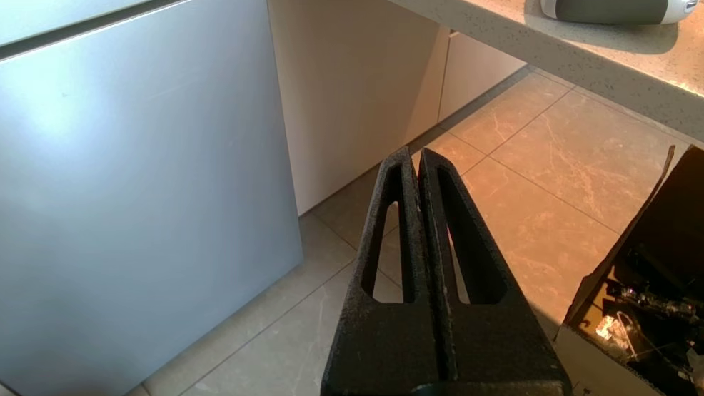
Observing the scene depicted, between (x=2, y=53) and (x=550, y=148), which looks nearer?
(x=2, y=53)

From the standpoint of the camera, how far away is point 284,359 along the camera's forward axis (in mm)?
1087

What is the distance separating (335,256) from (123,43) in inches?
30.95

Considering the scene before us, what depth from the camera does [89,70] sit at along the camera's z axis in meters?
0.61

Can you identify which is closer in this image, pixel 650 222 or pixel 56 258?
pixel 56 258

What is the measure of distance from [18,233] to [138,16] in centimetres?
34.7

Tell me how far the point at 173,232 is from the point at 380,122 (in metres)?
0.64

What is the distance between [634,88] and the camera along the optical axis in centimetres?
42.7

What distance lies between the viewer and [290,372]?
1.07 m

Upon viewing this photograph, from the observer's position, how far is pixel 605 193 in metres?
1.41

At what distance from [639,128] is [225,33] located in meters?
1.54

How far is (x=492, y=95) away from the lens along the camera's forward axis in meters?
1.72

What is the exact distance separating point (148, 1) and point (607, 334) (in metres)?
1.17

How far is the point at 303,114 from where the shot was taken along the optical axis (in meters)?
1.04

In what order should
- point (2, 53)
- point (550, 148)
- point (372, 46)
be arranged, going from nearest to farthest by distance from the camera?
point (2, 53), point (372, 46), point (550, 148)

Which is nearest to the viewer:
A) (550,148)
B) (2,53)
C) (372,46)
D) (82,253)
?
(2,53)

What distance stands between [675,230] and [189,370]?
1229mm

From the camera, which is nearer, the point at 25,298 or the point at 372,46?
the point at 25,298

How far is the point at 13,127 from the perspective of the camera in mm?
585

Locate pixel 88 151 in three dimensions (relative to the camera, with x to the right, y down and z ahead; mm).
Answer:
(-372, -66, 666)

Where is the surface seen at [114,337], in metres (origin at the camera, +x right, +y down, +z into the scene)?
(-0.451, 0.266, 0.907)

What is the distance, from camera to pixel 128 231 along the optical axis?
31.16 inches

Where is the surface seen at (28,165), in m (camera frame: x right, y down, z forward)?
(-0.425, -0.044, 0.623)
